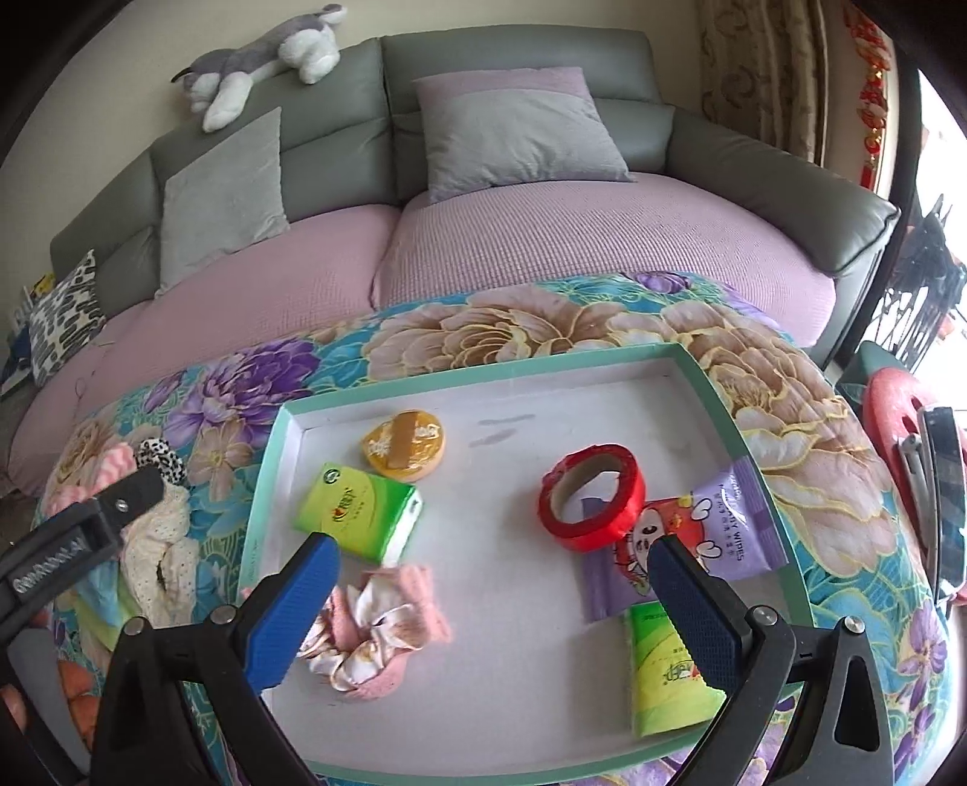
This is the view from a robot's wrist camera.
<question>Say whether the tray @ column 529, row 694 appears up or down from the red tape roll in the image.</question>
<answer>Down.</answer>
<question>Is the red tape roll too wide for the jaws at an opening of 7.2 cm?</question>
<answer>Nope.</answer>
